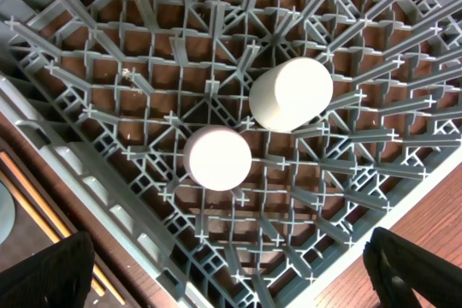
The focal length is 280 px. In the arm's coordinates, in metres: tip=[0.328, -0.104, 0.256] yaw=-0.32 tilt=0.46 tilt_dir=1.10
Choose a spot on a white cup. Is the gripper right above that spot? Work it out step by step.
White cup: at (291, 91)
Going straight down, the gripper lands at: (211, 186)
Gap right in the picture: about 0.072 m
Gap up in the picture: about 0.097 m
Picture right, in the arm's axes = (cos(yaw), sin(yaw)) = (cos(-0.32), sin(-0.32)) = (0.949, -0.315)
Picture up, in the arm's axes = (-sin(yaw), cos(yaw)) = (0.315, 0.949)
Move = gap right * picture right + gap up * picture up = 0.072 * (0.949, -0.315) + 0.097 * (0.315, 0.949) = (0.099, 0.069) m
Goal = tip + move = (0.328, -0.104) + (0.099, 0.069) = (0.427, -0.035) m
Distance to move = sqrt(0.099^2 + 0.069^2) = 0.121 m
Lined up (within 0.02 m)? 0.121 >= 0.02, so no
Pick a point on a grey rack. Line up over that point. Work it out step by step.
Grey rack: at (409, 52)
Going straight down, the gripper lands at: (211, 186)
Gap right in the picture: about 0.256 m
Gap up in the picture: about 0.173 m
Picture right, in the arm's axes = (cos(yaw), sin(yaw)) = (cos(-0.32), sin(-0.32)) = (0.949, -0.315)
Picture up, in the arm's axes = (-sin(yaw), cos(yaw)) = (0.315, 0.949)
Move = gap right * picture right + gap up * picture up = 0.256 * (0.949, -0.315) + 0.173 * (0.315, 0.949) = (0.297, 0.084) m
Goal = tip + move = (0.328, -0.104) + (0.297, 0.084) = (0.625, -0.020) m
Distance to move = sqrt(0.297^2 + 0.084^2) = 0.309 m
Lined up before moving (within 0.02 m)? 0.309 >= 0.02, so no
